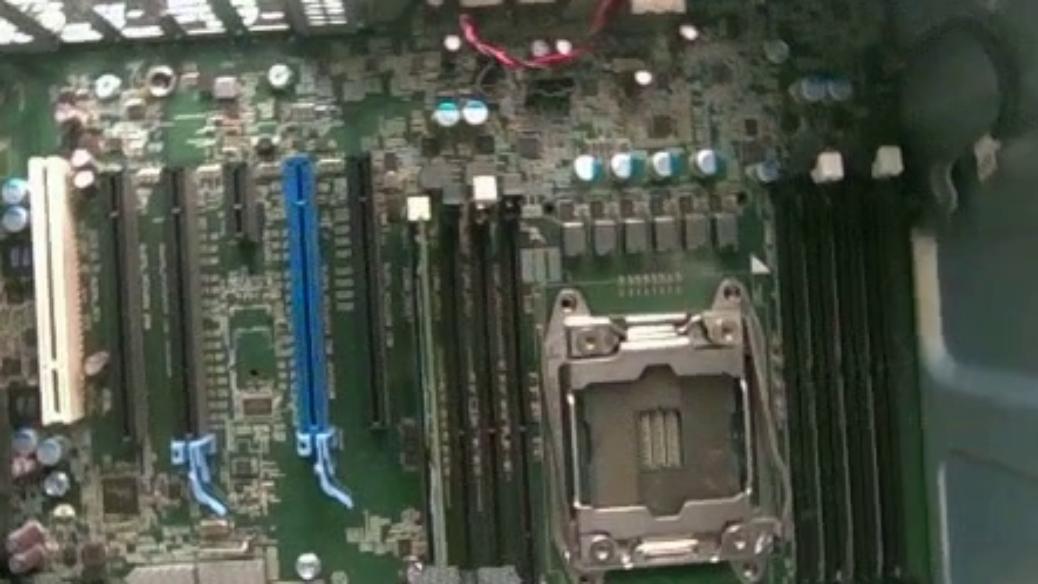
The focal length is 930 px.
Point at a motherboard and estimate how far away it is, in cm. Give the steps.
Position in the image: (340, 317)
Endpoints: (12, 420), (909, 353)
Size in the image = sqrt((909 - 12)**2 + (420 - 353)**2) = 899 px
Real size ~ 30.5 cm
Distance from the camera = focal length * real size / size in the image = 930 * 30.5 / 899 = 31.6 cm
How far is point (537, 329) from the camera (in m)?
0.312
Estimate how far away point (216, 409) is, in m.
0.310
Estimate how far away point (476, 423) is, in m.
0.309
